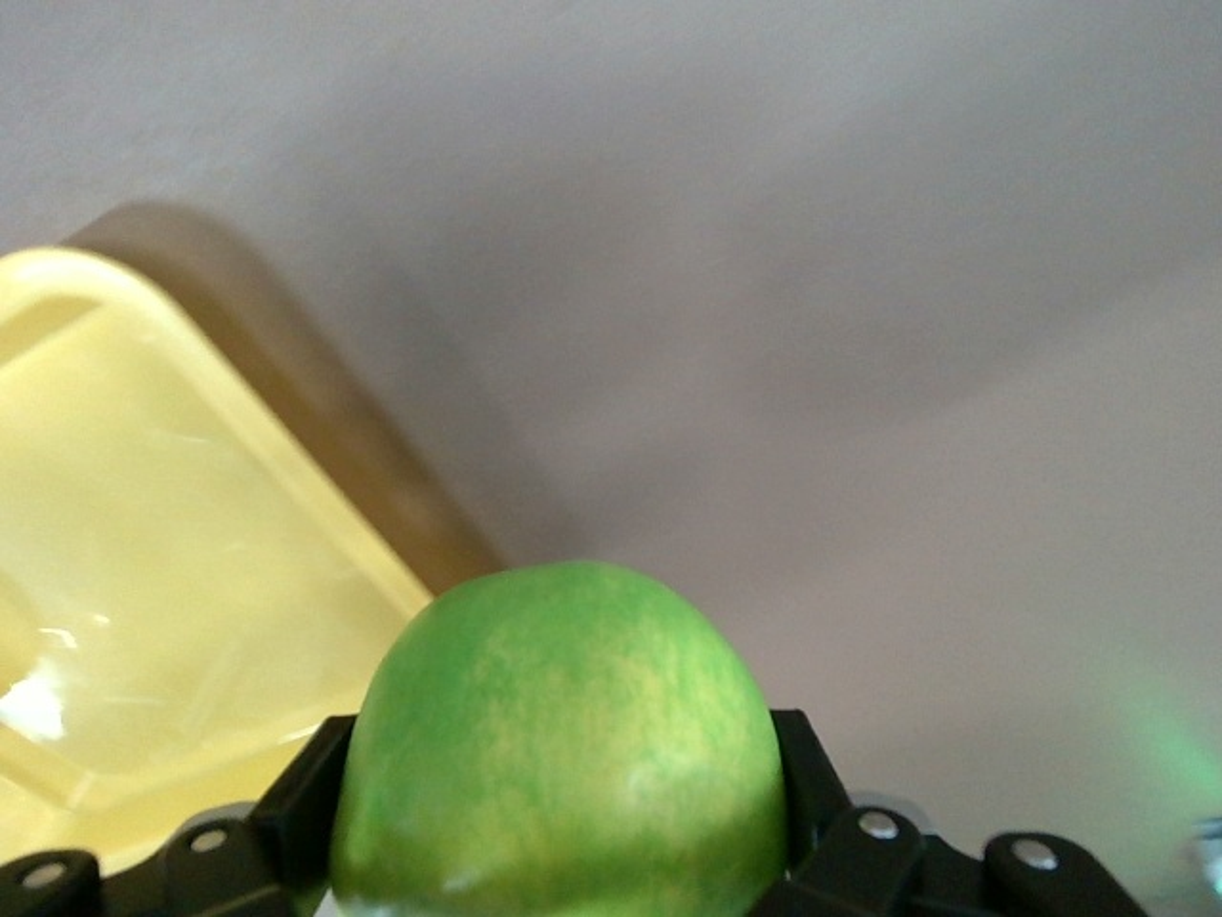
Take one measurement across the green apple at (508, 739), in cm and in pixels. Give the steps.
Physical size ≈ 7.3 cm
Edges: (352, 739), (774, 739)
Apparent size = 774 - 352 = 422 px
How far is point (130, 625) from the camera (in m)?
0.340
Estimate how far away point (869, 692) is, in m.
0.365
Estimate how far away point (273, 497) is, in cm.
29.6
